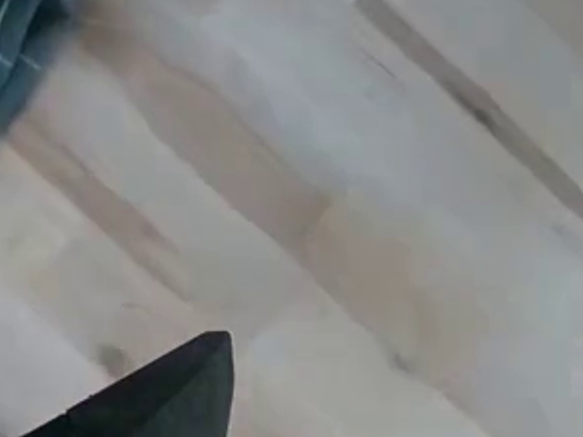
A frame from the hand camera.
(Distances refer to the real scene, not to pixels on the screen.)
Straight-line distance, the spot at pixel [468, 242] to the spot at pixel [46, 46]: 18.3 cm.
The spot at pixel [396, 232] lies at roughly 25.6 cm from the camera.
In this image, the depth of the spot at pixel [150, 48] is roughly 26.7 cm.
